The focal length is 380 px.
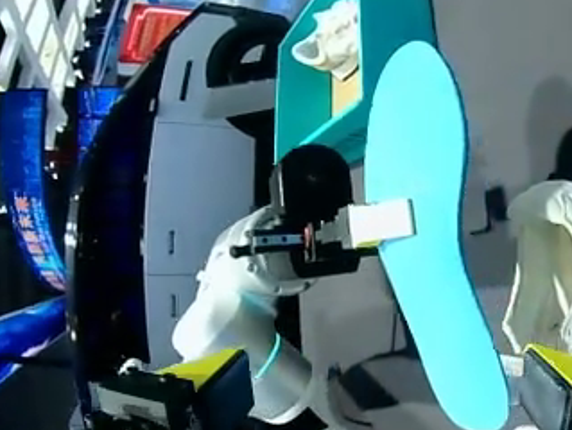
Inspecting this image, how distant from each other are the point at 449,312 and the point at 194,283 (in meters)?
2.501

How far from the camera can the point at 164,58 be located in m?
2.672

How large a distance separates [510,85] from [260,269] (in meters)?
0.359

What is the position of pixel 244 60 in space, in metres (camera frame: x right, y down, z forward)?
(-0.381, -1.225, 2.882)

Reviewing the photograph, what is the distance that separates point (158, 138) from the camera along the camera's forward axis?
8.478ft

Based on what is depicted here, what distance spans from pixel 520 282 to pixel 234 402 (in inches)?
10.74

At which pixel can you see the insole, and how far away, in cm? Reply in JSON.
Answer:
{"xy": [424, 217], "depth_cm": 20.4}

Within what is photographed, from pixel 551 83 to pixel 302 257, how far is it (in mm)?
325

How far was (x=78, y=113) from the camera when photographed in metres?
5.970

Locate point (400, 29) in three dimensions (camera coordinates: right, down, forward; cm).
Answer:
(15.3, -27.2, 48.8)

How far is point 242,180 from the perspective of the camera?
2780mm

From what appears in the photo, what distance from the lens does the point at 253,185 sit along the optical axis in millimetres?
2807

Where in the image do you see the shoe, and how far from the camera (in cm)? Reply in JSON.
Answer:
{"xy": [567, 262], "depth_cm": 27.2}

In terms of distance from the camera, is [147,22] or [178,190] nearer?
[178,190]

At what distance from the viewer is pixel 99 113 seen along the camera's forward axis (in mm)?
6068

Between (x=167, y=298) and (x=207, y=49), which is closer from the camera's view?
(x=167, y=298)

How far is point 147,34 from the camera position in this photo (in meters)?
6.401

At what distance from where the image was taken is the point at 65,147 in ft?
19.136

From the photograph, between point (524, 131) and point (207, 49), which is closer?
point (524, 131)
